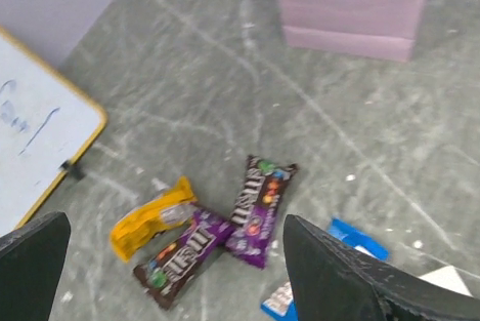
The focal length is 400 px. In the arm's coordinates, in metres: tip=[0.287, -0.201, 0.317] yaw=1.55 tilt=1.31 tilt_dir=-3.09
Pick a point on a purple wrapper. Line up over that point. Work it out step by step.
Purple wrapper: pixel (254, 217)
Going straight down, the gripper lands at: (278, 310)
Offset right in the image: about -0.017 m
Offset up in the image: about 0.096 m
Image right, in the arm's axes = (cos(yaw), sin(yaw)) = (cos(1.55), sin(1.55)) = (0.021, 1.000)
Image up, in the arm's axes = (-sin(yaw), cos(yaw)) = (-1.000, 0.021)
Move = offset right * image right + offset up * image up = -0.017 * (0.021, 1.000) + 0.096 * (-1.000, 0.021) = (-0.096, -0.015) m
Target = tip + move = (0.287, -0.201) + (-0.096, -0.015) = (0.191, -0.216) m
Length of the move = sqrt((-0.096)^2 + (-0.015)^2) = 0.097 m
Lined up to begin with (within 0.02 m)? 0.097 >= 0.02, so no
